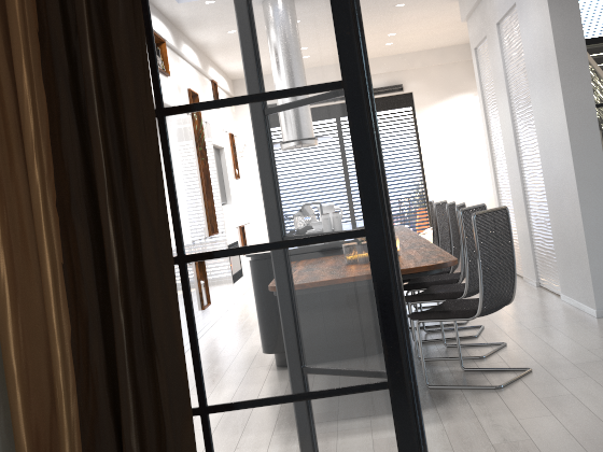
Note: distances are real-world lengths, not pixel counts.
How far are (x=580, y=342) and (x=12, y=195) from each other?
4.55 metres

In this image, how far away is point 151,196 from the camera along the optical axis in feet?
9.54

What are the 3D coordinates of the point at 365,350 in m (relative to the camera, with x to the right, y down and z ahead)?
(0.22, 0.42, 3.29)

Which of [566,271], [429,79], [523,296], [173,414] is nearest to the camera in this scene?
[173,414]

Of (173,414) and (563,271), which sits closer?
(173,414)

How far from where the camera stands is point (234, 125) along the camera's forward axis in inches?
129

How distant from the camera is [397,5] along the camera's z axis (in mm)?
11303

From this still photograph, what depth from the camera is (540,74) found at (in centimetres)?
799

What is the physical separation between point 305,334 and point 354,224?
1.35 ft

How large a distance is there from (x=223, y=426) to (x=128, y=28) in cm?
138

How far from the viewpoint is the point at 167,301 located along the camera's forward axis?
289 centimetres

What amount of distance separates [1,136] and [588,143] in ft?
17.6

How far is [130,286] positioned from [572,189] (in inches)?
208

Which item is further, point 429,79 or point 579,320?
point 429,79

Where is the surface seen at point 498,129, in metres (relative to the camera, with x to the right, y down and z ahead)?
(2.21, -1.09, 10.70)

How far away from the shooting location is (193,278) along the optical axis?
3.31 meters

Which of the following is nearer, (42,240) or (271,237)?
(42,240)

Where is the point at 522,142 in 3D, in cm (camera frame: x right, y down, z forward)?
(218, -82, 939)

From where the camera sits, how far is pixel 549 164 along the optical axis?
8.19 metres

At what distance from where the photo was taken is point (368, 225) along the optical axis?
3260 mm

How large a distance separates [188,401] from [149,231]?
0.52 metres

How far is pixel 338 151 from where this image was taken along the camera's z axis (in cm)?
326

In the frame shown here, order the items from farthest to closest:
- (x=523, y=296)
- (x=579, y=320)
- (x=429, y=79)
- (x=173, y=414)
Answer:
(x=429, y=79) → (x=523, y=296) → (x=579, y=320) → (x=173, y=414)
